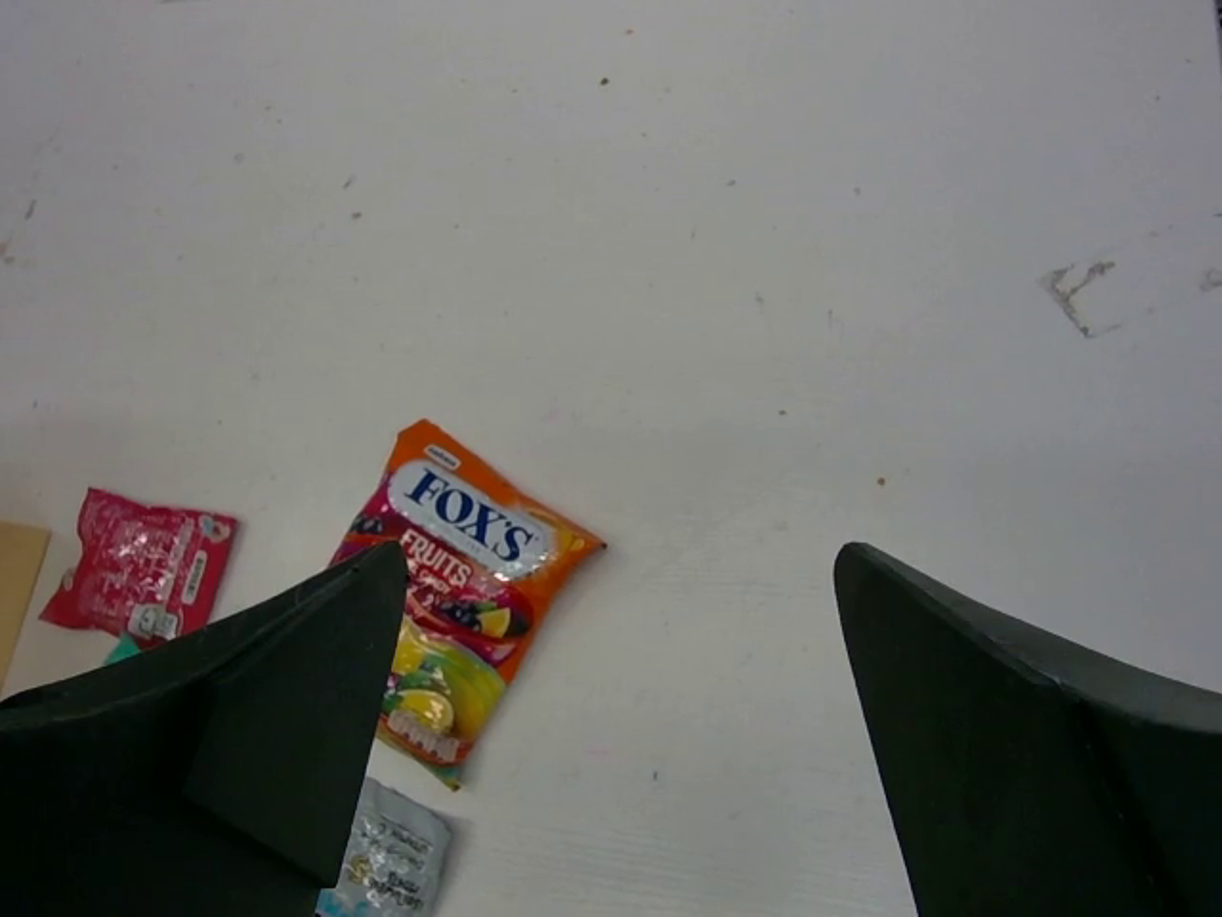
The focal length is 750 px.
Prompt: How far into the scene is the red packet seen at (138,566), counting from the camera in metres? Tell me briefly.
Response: Its depth is about 0.44 metres.

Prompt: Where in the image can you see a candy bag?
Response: (468,591)

